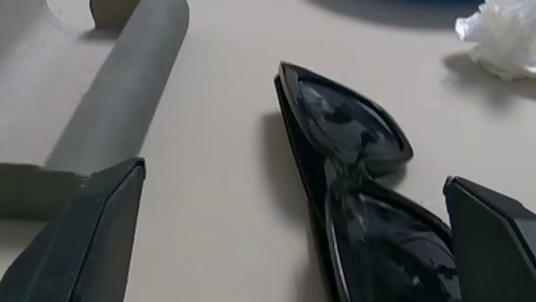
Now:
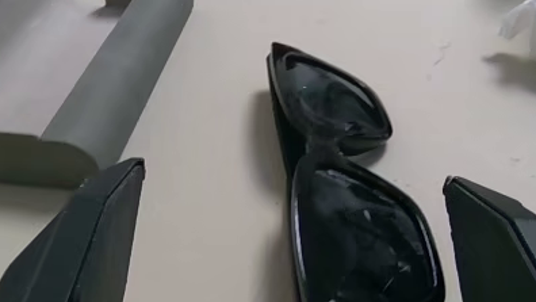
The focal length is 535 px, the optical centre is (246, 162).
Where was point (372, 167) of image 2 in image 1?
[399, 189]
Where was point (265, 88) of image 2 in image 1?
[275, 110]
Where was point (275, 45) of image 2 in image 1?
[284, 65]
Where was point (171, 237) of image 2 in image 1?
[190, 272]
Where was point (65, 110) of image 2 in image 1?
[68, 137]
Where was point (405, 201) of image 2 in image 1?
[439, 225]
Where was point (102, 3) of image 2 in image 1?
[91, 25]
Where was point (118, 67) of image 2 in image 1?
[120, 90]
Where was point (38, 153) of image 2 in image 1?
[40, 184]
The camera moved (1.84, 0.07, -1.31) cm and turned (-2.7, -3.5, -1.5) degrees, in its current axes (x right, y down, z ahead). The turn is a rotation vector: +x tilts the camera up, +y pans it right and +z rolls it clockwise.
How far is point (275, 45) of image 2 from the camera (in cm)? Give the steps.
Match in image 1: (284, 65)
Lens distortion: small
With the camera's turn undone = (284, 65) rotated by (2.7, 3.5, 1.5) degrees = (320, 39)
Disparity in x = 320 - 275 = 45 px
Pixels from centre = 320 - 246 = 74 px
Depth = (focal length × move right - pixels from centre × move ahead) / disparity = (535 × 1.84 - 74 × (-1.31)) / 45 = (984.4 - (-96.94)) / 45 = 1081.34 / 45 = 24.0 cm
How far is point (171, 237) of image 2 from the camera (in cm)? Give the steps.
Match in image 1: (190, 272)
Lens distortion: small
With the camera's turn undone = (190, 272) rotated by (2.7, 3.5, 1.5) degrees = (221, 244)
Disparity in x = 221 - 171 = 50 px
Pixels from centre = 221 - 246 = -25 px
Depth = (focal length × move right - pixels from centre × move ahead) / disparity = (535 × 1.84 - (-25) × (-1.31)) / 50 = (984.4 - 32.75) / 50 = 951.65 / 50 = 19.0 cm
